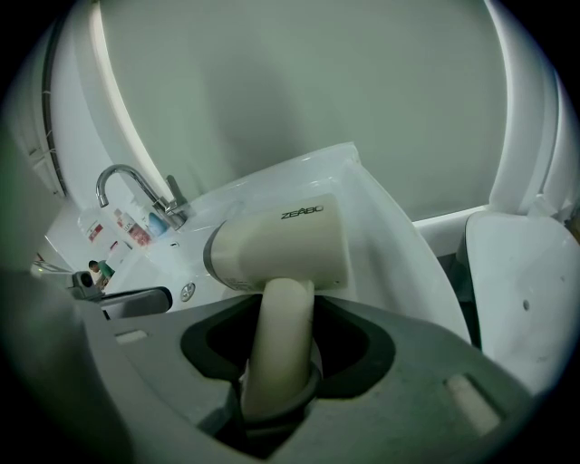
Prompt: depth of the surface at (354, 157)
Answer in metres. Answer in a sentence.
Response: Along the camera's viewing axis, the surface at (354, 157) is 0.226 metres out.

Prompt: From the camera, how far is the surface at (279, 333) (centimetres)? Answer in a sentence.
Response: The range from the camera to the surface at (279, 333) is 6.8 centimetres.

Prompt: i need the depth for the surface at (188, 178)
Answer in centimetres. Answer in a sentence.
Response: The surface at (188, 178) appears at a camera distance of 46.0 centimetres.

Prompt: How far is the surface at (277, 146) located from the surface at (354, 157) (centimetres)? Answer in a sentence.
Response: The estimated distance from the surface at (354, 157) to the surface at (277, 146) is 22.8 centimetres.

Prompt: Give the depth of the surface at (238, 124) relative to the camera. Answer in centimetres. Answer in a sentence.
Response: The range from the camera to the surface at (238, 124) is 31.9 centimetres.

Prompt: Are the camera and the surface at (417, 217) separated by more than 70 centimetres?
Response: No

